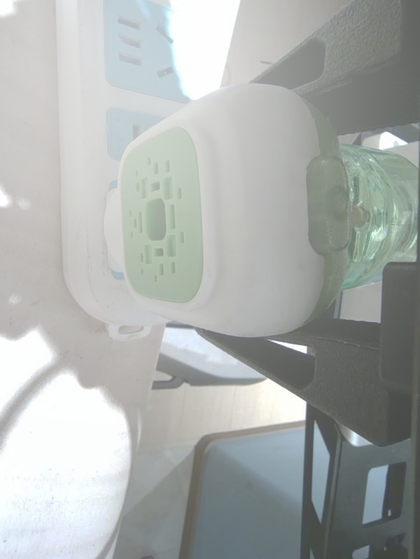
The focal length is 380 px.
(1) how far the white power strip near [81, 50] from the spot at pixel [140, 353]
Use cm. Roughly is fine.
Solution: 12cm
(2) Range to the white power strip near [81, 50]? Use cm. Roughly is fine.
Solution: 13cm
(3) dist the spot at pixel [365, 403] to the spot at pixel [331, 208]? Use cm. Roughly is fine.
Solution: 4cm
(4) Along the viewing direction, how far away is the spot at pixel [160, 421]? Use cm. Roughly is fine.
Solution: 111cm
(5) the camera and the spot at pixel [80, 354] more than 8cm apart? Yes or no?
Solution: yes
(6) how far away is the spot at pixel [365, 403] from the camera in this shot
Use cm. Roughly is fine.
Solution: 8cm
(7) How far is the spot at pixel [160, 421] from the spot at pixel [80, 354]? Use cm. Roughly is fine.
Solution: 103cm
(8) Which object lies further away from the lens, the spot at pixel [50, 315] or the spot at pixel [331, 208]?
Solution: the spot at pixel [50, 315]
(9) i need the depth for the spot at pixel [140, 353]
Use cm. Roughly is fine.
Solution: 17cm
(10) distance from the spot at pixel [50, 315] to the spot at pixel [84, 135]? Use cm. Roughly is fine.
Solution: 7cm
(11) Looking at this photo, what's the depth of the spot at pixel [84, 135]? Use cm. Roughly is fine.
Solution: 13cm
